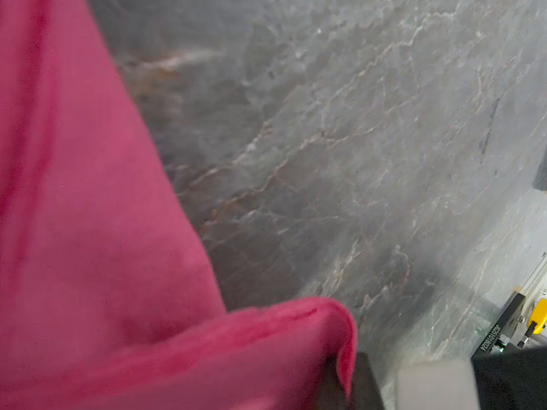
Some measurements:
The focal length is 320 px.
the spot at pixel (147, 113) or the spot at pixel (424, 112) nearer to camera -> Between the spot at pixel (147, 113) and the spot at pixel (424, 112), the one more in the foreground is the spot at pixel (147, 113).
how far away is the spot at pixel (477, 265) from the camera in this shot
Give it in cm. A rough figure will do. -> Judging by eye, the spot at pixel (477, 265) is 22 cm from the camera.
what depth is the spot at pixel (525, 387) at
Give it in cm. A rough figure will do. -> Along the camera's viewing axis, the spot at pixel (525, 387) is 6 cm out.
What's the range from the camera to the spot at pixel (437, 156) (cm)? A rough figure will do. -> Measured from the camera, the spot at pixel (437, 156) is 13 cm away.
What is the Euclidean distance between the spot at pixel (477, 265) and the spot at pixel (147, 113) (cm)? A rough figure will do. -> The real-world distance between the spot at pixel (477, 265) and the spot at pixel (147, 113) is approximately 25 cm.
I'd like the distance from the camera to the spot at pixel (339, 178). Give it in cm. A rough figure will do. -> The distance between the lens and the spot at pixel (339, 178) is 10 cm.
